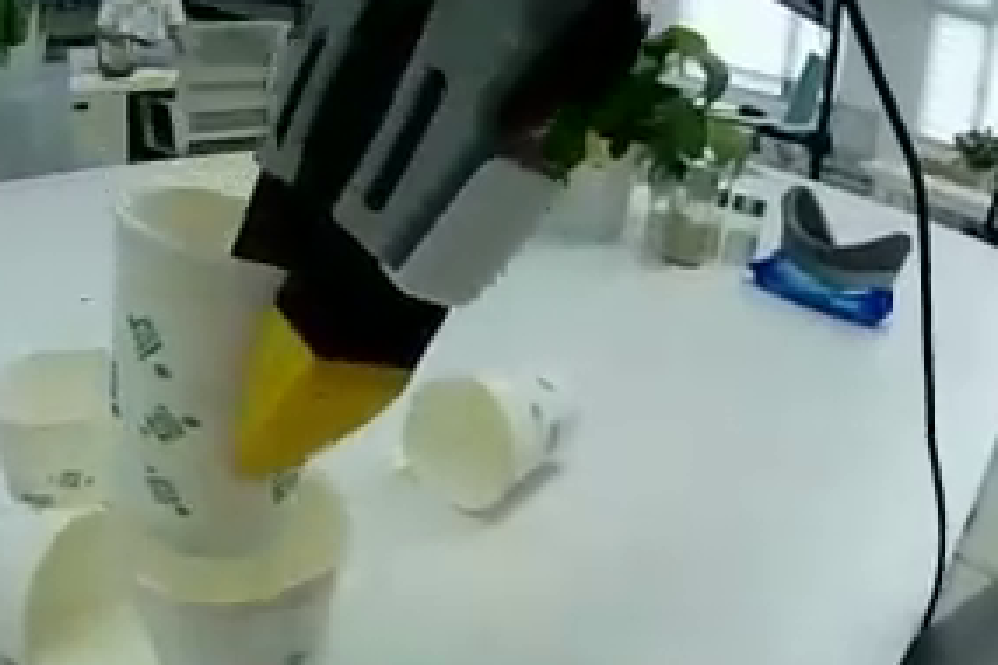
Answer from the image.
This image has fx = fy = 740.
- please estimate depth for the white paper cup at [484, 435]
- 37.6 centimetres
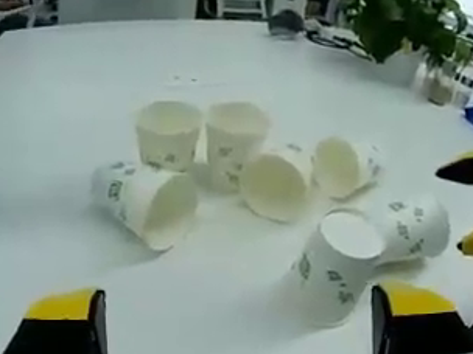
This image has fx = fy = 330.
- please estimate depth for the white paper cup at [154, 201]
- 26.9 centimetres
